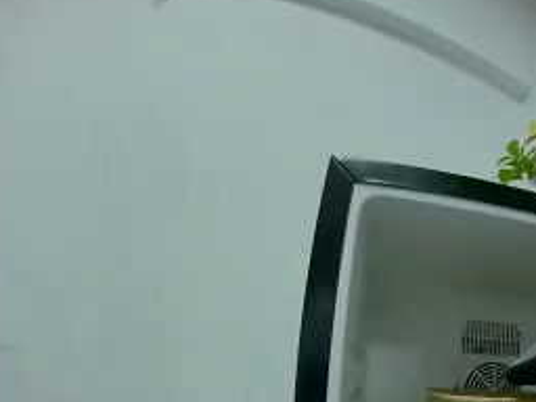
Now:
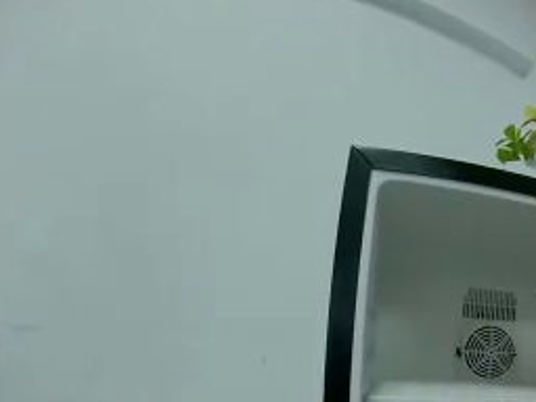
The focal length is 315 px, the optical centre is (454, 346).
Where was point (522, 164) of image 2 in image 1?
[525, 182]
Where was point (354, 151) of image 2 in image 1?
[335, 162]
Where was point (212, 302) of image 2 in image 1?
[195, 331]
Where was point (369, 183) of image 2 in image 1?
[351, 198]
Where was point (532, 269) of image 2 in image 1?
out of view
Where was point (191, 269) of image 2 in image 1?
[174, 295]
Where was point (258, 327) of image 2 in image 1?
[242, 359]
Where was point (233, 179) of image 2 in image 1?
[221, 202]
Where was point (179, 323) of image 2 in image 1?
[159, 352]
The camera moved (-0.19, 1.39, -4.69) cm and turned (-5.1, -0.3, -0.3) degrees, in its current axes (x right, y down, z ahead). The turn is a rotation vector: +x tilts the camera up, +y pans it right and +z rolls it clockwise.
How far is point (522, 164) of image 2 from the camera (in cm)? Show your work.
In image 1: (525, 182)
Lens distortion: too large to triangulate
Depth ≈ 36.4 cm
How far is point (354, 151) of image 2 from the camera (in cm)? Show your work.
In image 1: (335, 162)
Lens distortion: too large to triangulate
Depth ≈ 23.9 cm
